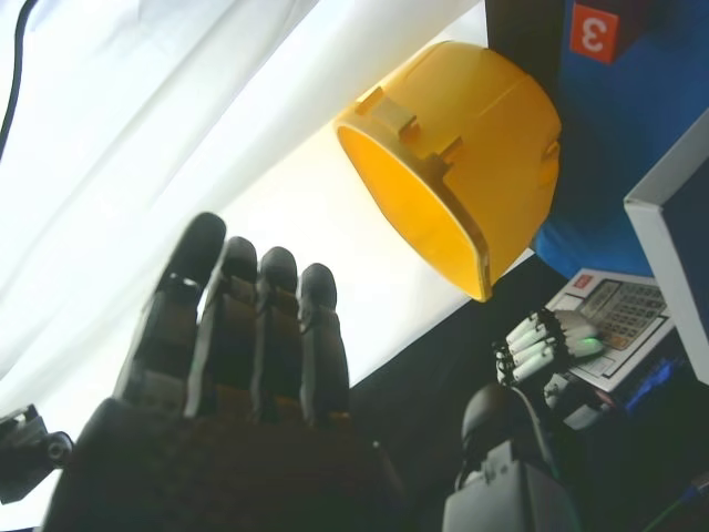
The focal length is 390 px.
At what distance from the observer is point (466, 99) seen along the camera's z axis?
0.26 metres

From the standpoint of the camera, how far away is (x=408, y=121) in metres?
0.25

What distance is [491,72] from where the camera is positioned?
26.8cm

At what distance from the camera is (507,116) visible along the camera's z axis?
264mm

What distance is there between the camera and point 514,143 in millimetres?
269

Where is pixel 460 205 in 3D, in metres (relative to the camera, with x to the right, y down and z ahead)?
(0.064, -0.063, 0.255)

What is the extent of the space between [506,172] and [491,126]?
0.03 metres

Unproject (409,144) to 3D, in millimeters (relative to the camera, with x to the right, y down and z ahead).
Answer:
(29, -102, 248)

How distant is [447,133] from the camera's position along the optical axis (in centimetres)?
25.0

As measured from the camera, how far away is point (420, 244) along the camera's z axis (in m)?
0.49

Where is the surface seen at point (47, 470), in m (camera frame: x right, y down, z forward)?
(-0.163, 0.087, 0.190)

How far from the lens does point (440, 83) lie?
0.871 ft

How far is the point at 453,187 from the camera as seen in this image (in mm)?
251
